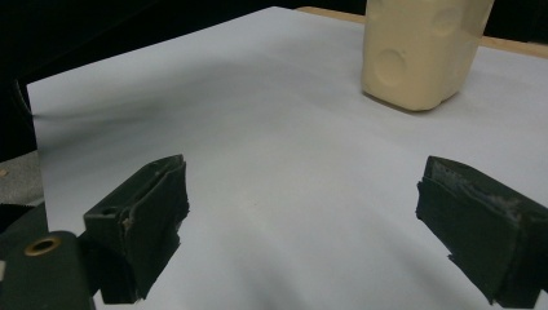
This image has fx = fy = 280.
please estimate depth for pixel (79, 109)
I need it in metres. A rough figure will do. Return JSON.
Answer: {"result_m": 0.36}
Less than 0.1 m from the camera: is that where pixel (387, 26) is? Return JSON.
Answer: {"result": false}
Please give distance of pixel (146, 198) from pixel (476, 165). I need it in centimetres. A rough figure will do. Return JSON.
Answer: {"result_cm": 23}
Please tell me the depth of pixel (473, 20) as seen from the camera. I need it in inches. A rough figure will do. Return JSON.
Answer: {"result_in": 9}
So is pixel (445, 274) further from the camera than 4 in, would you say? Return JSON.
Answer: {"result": true}
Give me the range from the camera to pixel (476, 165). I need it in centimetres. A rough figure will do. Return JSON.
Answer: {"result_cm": 21}
